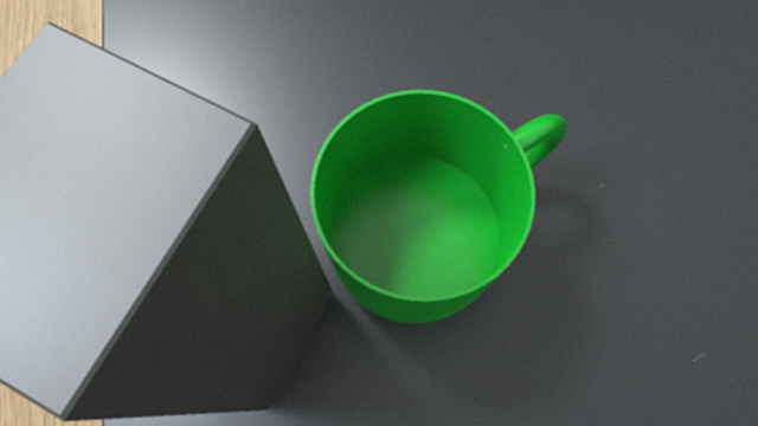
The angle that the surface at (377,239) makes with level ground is 0°.
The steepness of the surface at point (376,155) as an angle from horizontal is 88°.
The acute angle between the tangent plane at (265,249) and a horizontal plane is 90°.
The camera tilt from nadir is 18°.
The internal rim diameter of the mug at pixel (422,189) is 3.2 in.
